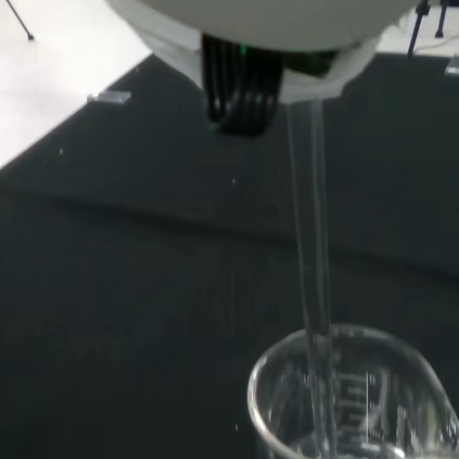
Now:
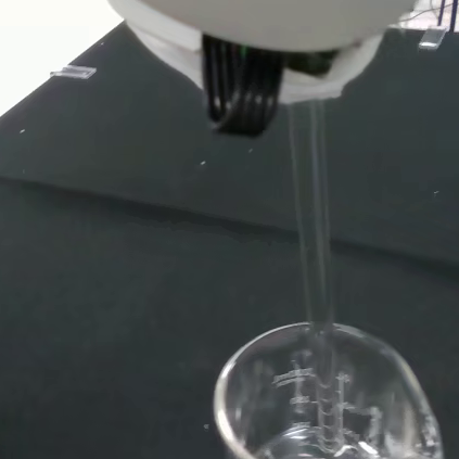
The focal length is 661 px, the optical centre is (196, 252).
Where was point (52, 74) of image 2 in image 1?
[90, 99]
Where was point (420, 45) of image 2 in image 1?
[446, 71]
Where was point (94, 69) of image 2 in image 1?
[129, 94]
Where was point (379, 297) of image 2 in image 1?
[405, 311]
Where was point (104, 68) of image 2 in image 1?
[139, 93]
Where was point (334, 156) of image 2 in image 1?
[362, 176]
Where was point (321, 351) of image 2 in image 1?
[348, 353]
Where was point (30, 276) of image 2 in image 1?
[70, 287]
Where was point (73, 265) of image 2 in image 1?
[110, 277]
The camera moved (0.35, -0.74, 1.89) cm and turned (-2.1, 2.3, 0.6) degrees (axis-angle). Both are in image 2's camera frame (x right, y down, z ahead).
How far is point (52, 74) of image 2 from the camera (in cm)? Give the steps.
Match in image 1: (90, 99)
Lens distortion: small
With the camera's turn undone = (90, 99) rotated by (2.1, -2.3, -0.6) degrees = (60, 73)
Shift in x = 60 - 52 = 8 px, too small to triangulate
Estimated depth ≈ 68.2 cm
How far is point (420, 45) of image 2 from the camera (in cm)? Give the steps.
Match in image 1: (446, 71)
Lens distortion: small
With the camera's turn undone = (446, 71) rotated by (2.1, -2.3, -0.6) degrees = (417, 45)
Shift in x = 417 - 420 = -3 px, too small to triangulate
Estimated depth ≈ 62.6 cm
